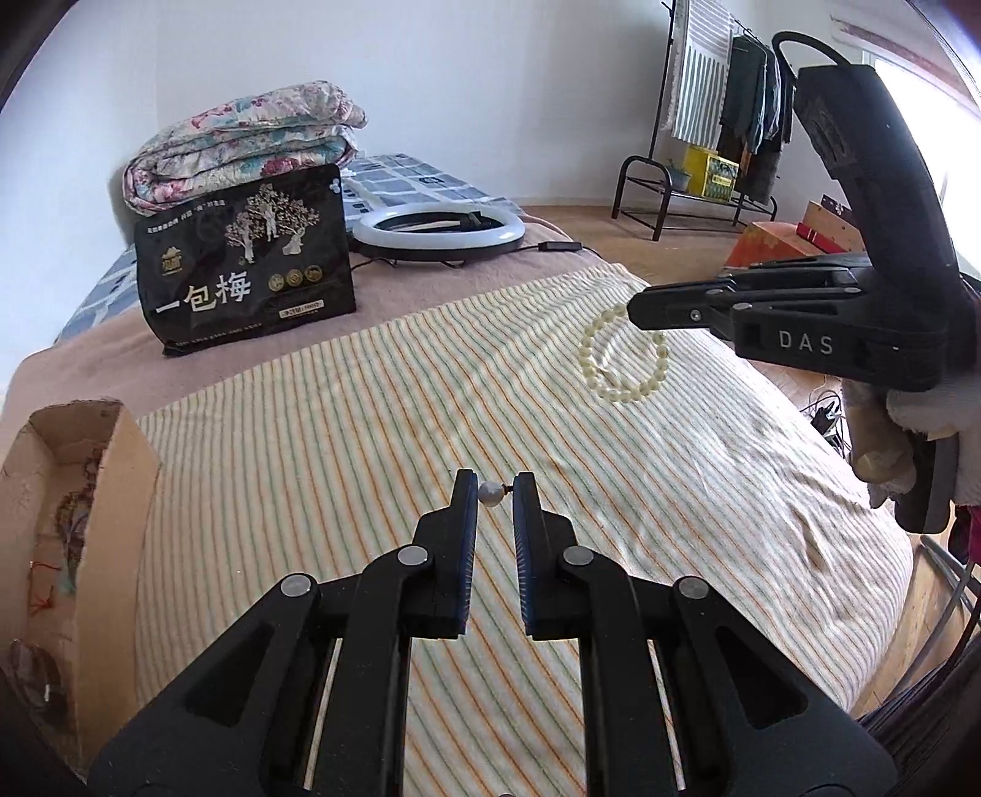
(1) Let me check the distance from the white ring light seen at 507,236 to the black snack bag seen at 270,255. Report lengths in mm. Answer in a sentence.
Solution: The white ring light seen at 507,236 and the black snack bag seen at 270,255 sit about 300 millimeters from each other.
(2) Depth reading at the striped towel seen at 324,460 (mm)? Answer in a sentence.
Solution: The depth of the striped towel seen at 324,460 is 231 millimeters.
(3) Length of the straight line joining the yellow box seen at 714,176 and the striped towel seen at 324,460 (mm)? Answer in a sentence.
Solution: The yellow box seen at 714,176 and the striped towel seen at 324,460 are 2290 millimeters apart.
